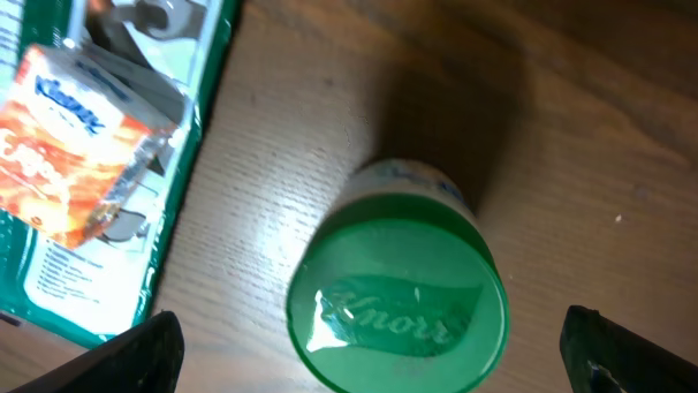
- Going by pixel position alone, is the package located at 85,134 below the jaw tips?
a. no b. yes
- a
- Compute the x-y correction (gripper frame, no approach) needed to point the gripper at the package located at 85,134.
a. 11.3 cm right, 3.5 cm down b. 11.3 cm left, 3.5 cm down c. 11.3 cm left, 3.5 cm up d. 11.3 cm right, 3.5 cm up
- c
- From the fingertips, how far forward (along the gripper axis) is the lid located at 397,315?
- 1.3 cm
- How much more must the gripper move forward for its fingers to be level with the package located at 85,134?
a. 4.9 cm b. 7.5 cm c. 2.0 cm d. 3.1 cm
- b
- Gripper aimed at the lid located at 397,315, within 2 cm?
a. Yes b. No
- a
